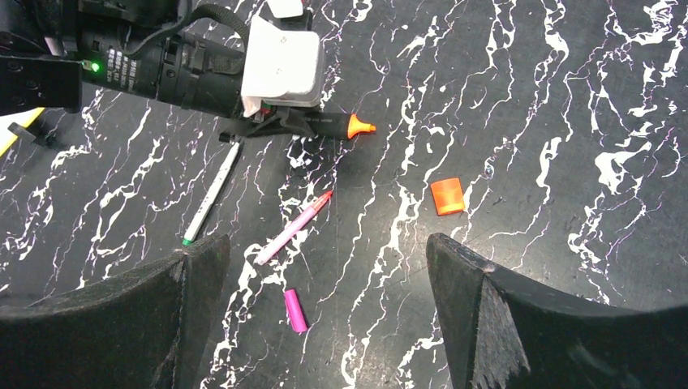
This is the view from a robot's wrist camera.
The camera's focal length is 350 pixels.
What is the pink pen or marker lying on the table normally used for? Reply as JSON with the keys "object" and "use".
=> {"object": "pink pen or marker", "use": "writing or drawing"}
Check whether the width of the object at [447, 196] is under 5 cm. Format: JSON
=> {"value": true}
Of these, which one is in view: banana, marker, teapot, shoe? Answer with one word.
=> Marker
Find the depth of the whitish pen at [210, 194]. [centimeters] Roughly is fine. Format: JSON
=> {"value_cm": 39}
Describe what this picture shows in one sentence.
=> A black robot arm or gripper with a white part reaches over a dark, white-veined marble-look surface holding pens or markers, a loose cap and a small orange block, with two dark gripper fingers at the bottom edge.
